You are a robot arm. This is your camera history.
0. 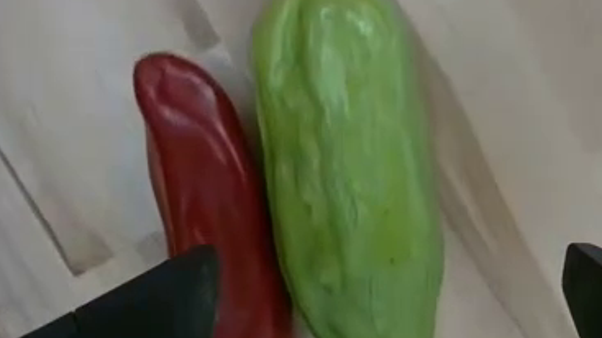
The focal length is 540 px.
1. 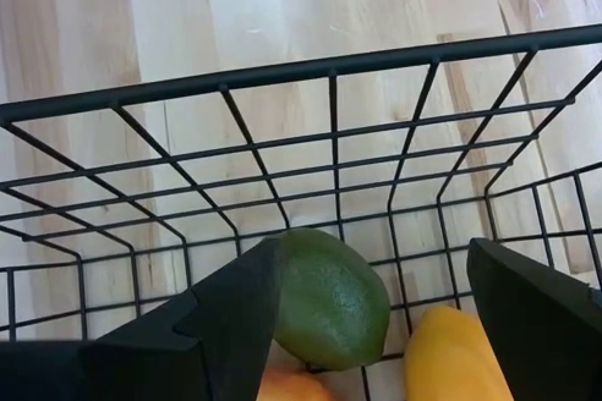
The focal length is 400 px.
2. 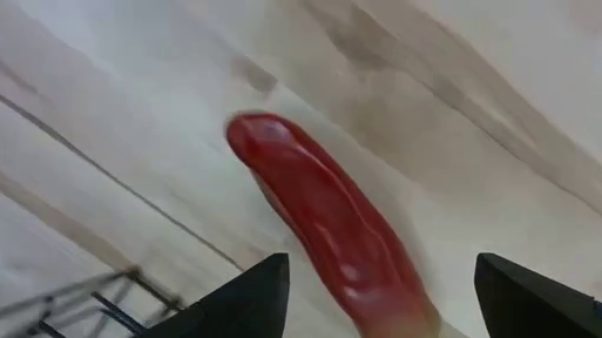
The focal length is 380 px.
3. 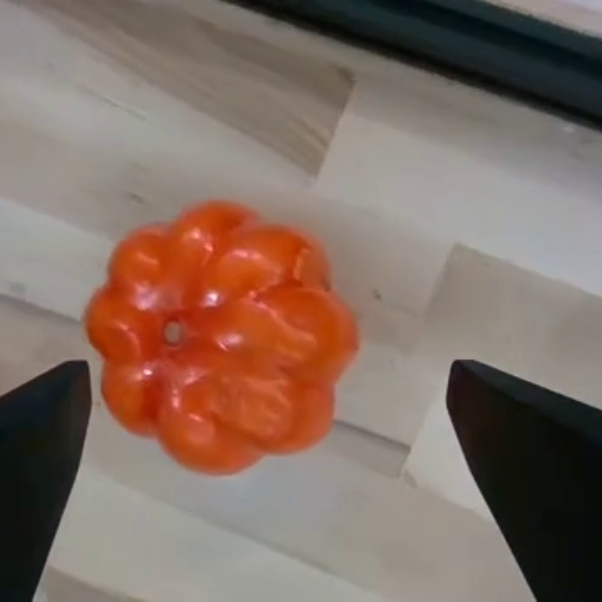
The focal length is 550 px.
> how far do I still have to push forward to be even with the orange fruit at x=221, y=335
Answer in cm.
about 3.3 cm
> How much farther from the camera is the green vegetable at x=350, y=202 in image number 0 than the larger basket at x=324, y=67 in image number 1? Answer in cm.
3.4 cm
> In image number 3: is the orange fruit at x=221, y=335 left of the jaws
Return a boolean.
true
